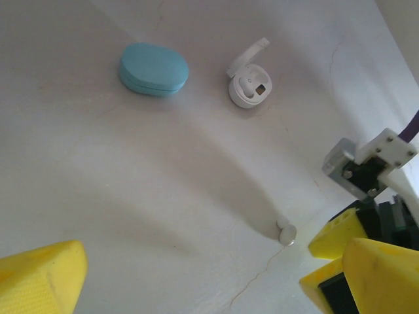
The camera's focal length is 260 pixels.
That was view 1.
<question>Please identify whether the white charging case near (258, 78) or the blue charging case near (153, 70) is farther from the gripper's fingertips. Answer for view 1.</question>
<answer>the white charging case</answer>
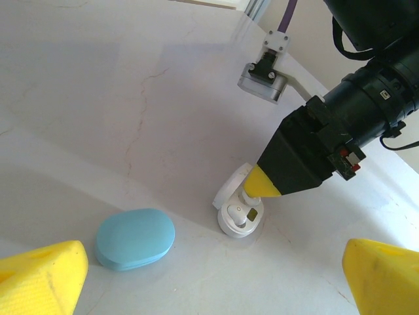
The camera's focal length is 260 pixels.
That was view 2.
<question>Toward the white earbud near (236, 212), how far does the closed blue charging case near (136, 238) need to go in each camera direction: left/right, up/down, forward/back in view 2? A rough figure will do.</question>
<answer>right 8 cm; up 1 cm; forward 6 cm</answer>
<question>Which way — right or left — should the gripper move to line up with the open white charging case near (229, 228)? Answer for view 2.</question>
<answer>right</answer>
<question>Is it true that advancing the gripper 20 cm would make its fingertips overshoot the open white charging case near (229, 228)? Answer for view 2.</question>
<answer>yes</answer>
